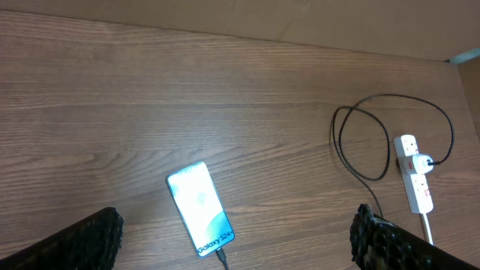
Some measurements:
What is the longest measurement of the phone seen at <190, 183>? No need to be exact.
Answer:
6 in
